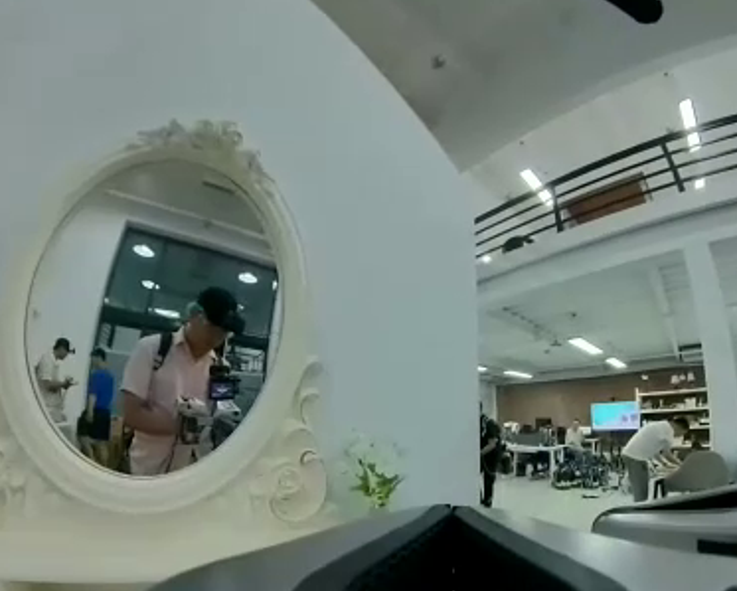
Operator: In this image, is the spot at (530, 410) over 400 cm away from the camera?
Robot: Yes
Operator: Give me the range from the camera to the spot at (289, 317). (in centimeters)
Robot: 60.1
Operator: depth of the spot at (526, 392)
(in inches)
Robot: 188.8
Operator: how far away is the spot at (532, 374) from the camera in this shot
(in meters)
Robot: 4.636
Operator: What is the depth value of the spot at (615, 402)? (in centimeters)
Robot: 425.0
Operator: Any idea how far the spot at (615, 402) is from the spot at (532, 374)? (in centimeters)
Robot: 199.6
